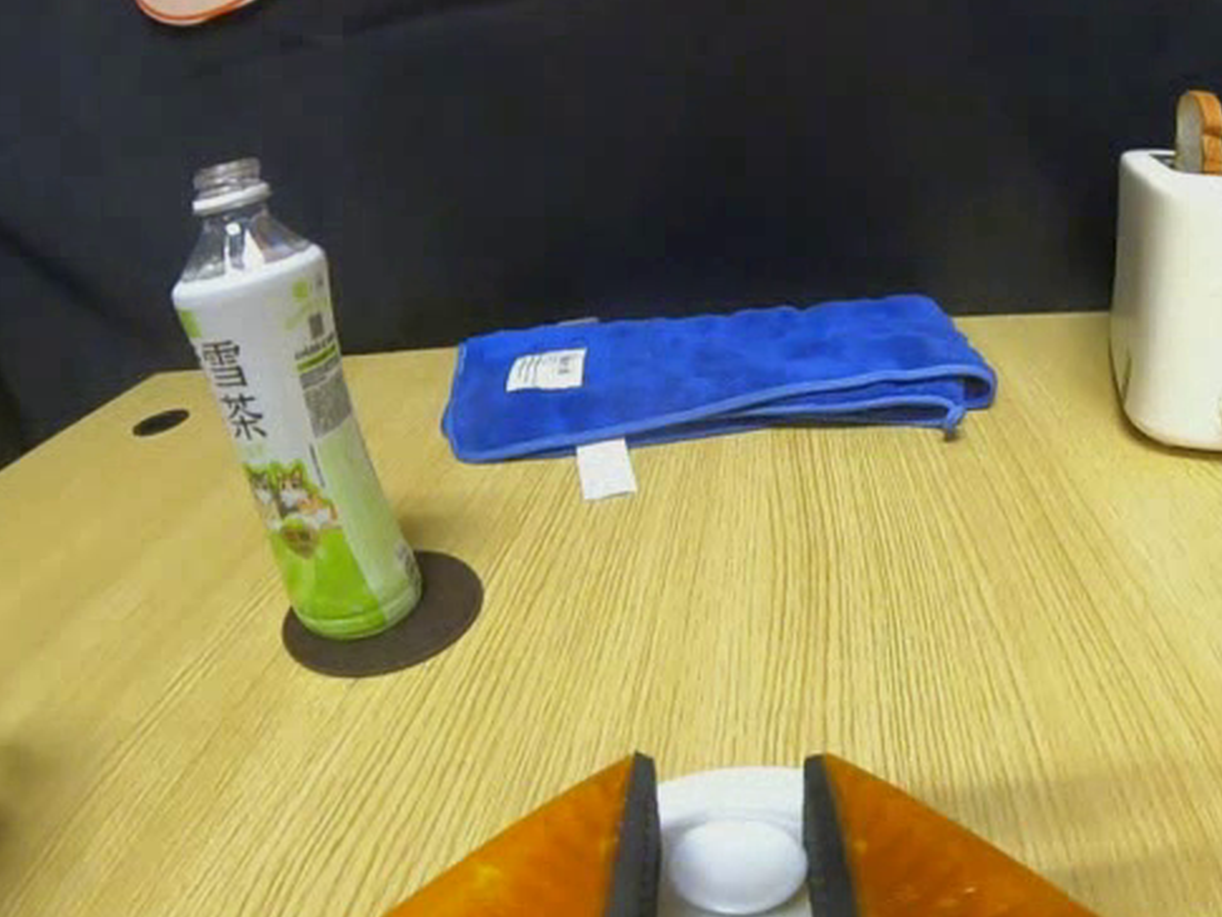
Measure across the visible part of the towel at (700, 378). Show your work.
Actual size ≈ 36.3 cm
Opposite edges: (449, 396), (980, 358)
Size in the image = √((980 - 449)² + (396 - 358)²) = 532 px
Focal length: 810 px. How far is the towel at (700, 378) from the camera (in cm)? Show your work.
Distance from the camera = focal length × actual size / size in the image = 810 × 36.3 / 532 = 55.3 cm
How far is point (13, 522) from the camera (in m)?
0.406
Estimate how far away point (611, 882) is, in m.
0.099
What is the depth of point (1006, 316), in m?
0.673
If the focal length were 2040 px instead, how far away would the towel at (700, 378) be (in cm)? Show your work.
Distance from the camera = focal length × actual size / size in the image = 2040 × 36.3 / 532 = 139.2 cm
